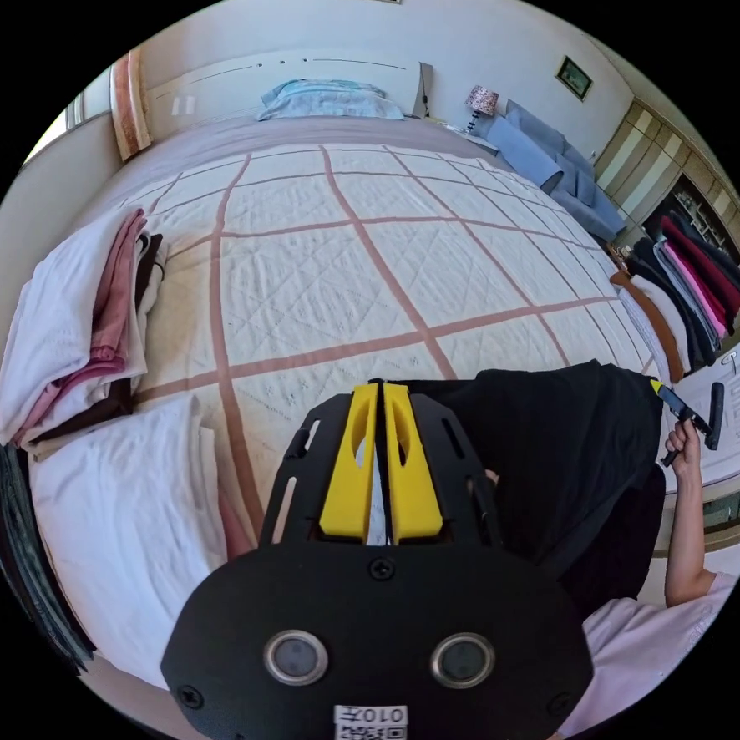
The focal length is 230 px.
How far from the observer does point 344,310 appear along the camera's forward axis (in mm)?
221

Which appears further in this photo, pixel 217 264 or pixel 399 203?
pixel 399 203

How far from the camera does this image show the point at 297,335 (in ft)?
0.66

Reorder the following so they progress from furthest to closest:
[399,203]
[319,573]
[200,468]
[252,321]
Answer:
[399,203] → [252,321] → [200,468] → [319,573]

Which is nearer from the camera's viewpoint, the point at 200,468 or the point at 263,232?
the point at 200,468

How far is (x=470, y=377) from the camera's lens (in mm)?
211

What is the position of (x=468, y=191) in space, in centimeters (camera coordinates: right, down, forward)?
(22.9, -42.5, 43.4)

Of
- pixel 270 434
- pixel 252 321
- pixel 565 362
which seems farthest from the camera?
pixel 565 362

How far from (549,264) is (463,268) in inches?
10.08

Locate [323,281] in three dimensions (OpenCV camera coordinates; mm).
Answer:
(-48, -92, 233)

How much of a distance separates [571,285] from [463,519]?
524mm

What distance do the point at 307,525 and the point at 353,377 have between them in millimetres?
141

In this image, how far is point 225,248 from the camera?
0.24 metres

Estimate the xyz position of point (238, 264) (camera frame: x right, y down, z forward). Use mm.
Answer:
(-149, -122, 230)

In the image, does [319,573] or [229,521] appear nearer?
[319,573]

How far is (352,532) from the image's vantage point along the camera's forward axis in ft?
0.18

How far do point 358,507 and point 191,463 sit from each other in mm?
108

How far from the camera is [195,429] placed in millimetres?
124

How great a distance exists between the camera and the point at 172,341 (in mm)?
181

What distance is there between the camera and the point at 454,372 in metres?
0.21

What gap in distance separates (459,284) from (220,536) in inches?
12.83

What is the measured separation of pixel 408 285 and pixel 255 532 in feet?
0.88

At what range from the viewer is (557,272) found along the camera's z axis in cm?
35.3
